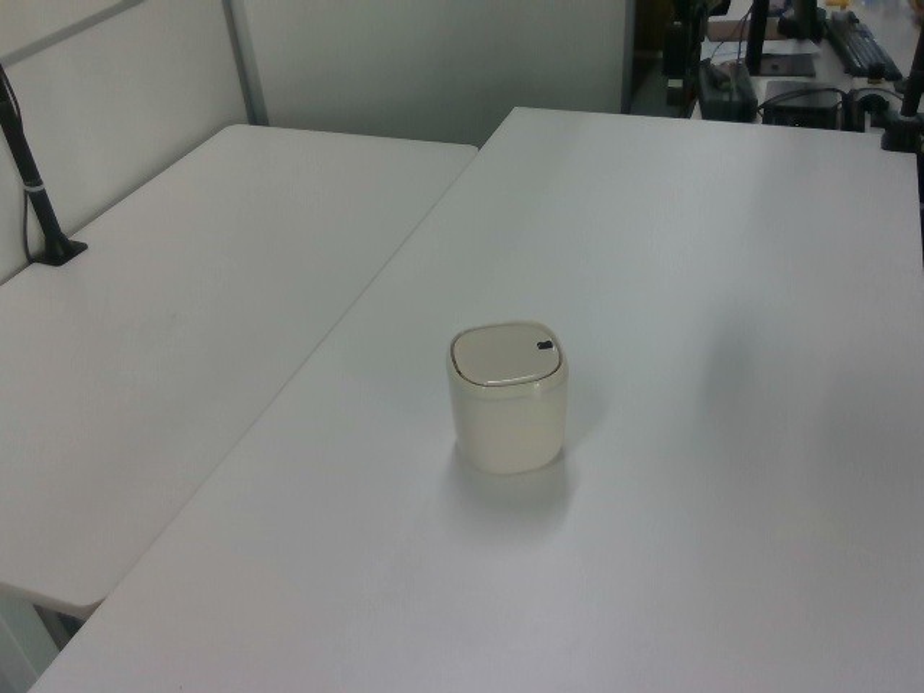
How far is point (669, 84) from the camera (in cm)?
103.9
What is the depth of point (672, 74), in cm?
100.5
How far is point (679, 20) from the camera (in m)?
0.996
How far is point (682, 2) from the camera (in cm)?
98.5
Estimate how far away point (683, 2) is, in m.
0.985
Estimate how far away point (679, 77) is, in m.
1.006
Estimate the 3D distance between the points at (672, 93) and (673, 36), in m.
0.073
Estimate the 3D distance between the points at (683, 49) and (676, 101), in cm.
7.2
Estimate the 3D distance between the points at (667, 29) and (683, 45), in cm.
2.5
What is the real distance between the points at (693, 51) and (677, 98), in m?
0.056
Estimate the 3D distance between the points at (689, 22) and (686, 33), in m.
0.029
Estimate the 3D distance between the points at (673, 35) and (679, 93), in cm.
7.5
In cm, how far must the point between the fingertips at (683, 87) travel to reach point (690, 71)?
4.3
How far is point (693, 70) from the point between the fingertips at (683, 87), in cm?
4.3
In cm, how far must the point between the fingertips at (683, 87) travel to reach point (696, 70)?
4.4
